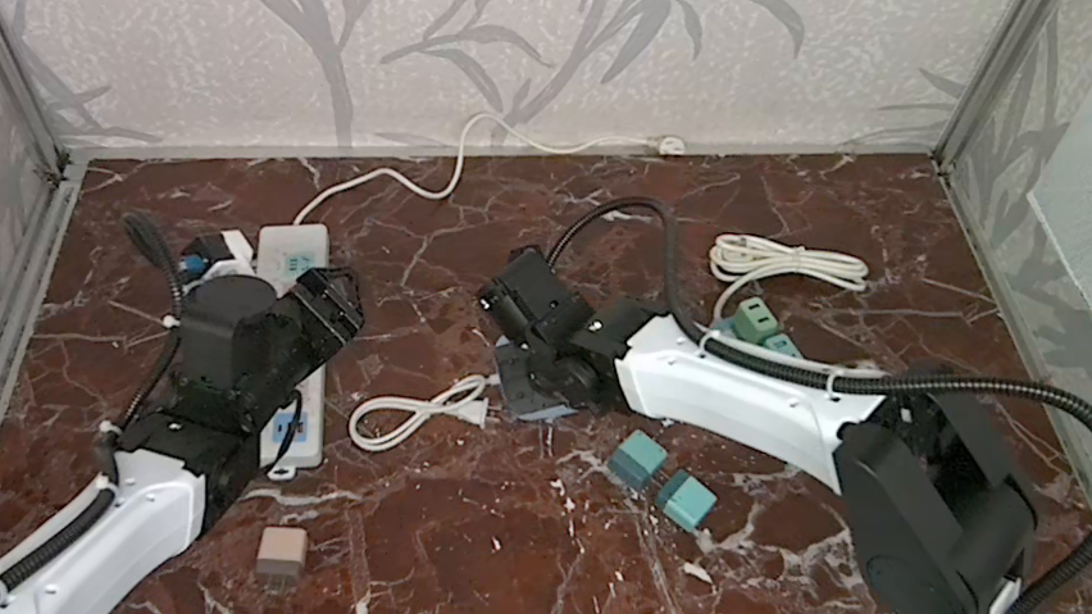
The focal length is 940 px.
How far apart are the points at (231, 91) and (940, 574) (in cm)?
97.9
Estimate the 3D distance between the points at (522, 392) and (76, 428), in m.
0.486
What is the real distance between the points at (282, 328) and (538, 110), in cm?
59.4
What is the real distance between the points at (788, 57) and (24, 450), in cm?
99.5
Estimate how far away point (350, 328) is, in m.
0.788
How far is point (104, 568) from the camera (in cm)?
52.3
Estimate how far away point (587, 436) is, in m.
0.989
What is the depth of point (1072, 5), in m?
1.057
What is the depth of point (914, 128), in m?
1.270
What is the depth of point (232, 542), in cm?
91.7
